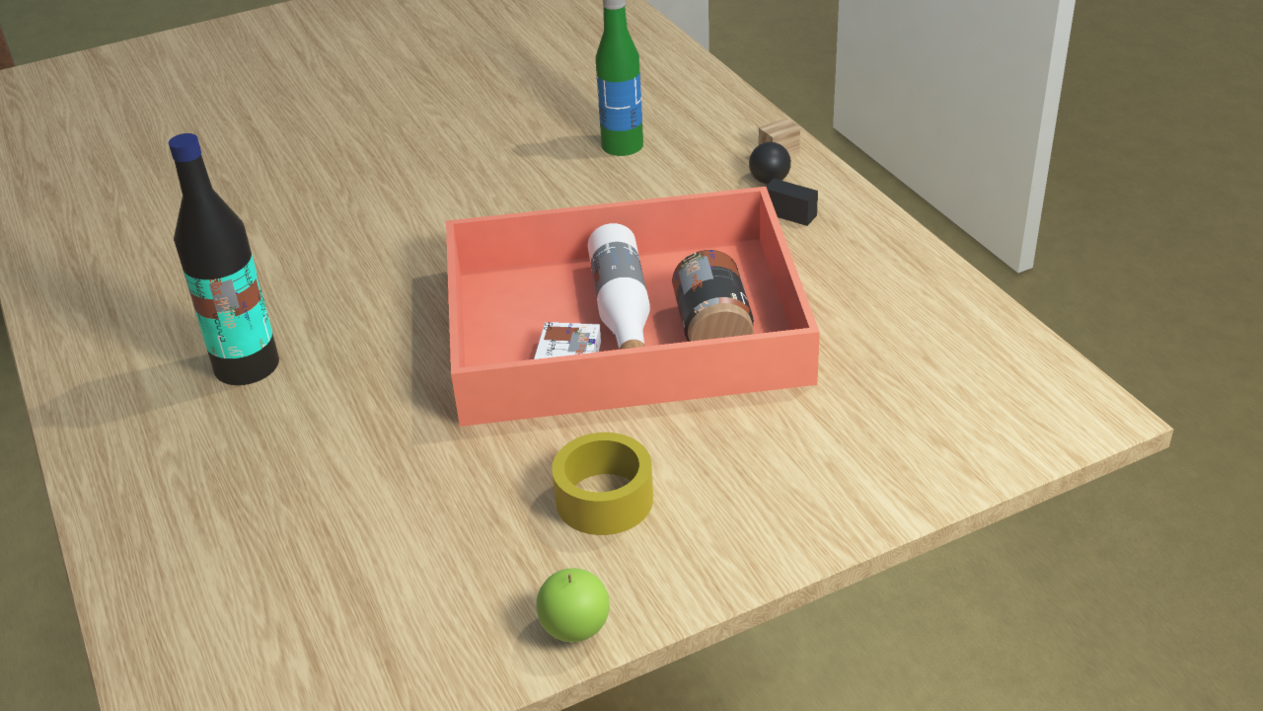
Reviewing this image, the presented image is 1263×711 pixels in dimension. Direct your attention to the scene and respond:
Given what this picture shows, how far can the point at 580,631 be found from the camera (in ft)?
4.18

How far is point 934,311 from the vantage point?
1.67m

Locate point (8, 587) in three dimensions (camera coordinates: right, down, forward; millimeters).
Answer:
(-1140, 423, 2575)

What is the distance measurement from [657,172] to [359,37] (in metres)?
0.67

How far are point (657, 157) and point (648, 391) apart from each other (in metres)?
0.53

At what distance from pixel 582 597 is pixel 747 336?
390mm

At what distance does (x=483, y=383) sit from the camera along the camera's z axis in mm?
1515

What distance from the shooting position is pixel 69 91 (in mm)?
2213

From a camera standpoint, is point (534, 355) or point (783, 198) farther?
point (783, 198)

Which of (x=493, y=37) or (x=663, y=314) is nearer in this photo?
(x=663, y=314)

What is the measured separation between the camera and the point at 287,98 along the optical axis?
216.0 cm

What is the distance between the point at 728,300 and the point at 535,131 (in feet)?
1.95

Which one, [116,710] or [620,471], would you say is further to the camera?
[620,471]

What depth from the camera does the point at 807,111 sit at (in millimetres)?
3791

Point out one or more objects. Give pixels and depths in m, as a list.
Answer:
- jar (711, 296): 1.574 m

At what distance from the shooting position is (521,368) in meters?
1.51

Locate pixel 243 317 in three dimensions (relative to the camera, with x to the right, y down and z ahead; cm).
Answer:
(-43.3, -4.2, 157.1)

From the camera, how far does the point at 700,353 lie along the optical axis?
1525 millimetres
